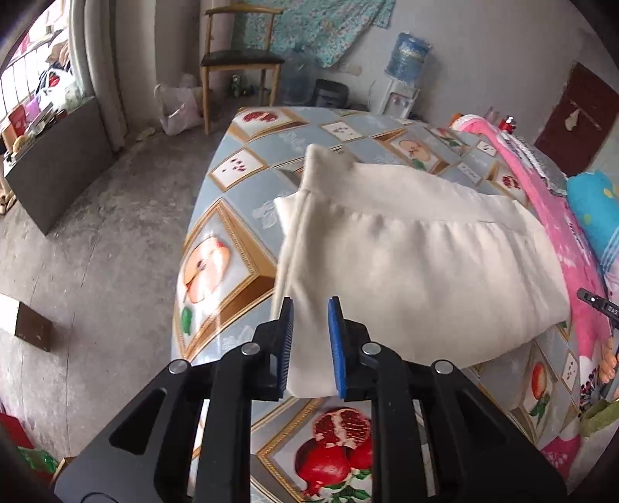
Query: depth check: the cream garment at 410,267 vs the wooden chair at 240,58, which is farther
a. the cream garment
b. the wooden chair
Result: b
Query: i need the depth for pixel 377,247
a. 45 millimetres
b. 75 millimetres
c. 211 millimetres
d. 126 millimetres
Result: c
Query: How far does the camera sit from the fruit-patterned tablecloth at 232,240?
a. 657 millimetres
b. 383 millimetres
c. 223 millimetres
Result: c
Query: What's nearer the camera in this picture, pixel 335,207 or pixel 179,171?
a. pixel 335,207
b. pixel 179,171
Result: a
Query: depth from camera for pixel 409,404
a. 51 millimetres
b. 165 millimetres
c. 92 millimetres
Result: a
